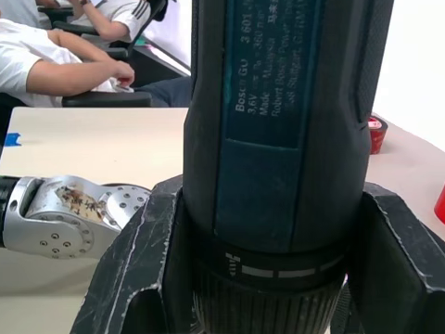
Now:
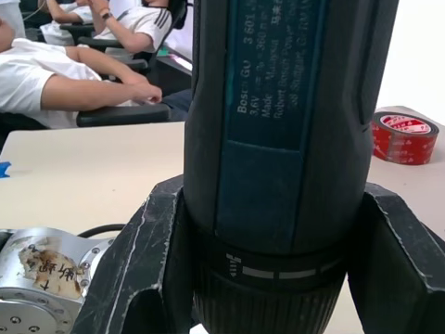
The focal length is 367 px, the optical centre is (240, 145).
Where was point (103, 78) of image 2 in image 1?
[84, 63]
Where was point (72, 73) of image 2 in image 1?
[57, 57]
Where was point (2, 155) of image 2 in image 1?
[10, 127]
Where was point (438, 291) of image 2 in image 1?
on the gripper
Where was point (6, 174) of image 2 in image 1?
[18, 143]
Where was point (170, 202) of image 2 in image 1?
on the gripper
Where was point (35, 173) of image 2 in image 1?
[43, 144]
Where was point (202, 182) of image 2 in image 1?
on the gripper
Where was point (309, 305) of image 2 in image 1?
on the gripper
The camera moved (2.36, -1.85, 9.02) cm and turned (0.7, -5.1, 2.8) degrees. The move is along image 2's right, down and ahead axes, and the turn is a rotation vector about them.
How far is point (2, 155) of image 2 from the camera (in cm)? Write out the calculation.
Same point in image 1: (10, 127)
Lens distortion: small
With the camera's turn undone = (10, 127) rotated by (-0.7, 5.1, -2.8) degrees = (53, 142)
Shift in x = 53 − 2 = 51 px
Pixels from centre = 53 − 240 = -187 px
Depth = (focal length × move right − pixels from centre × move ahead) / shift = (367 × 2.36 − (-187) × 9.02) / 51 = (866.12 − (-1686.74)) / 51 = 2552.86 / 51 = 50.1 cm
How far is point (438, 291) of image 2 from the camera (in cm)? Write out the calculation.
Same point in image 1: it moves with the camera, so can't triangulate
Depth by eye ≈ 5.6 cm
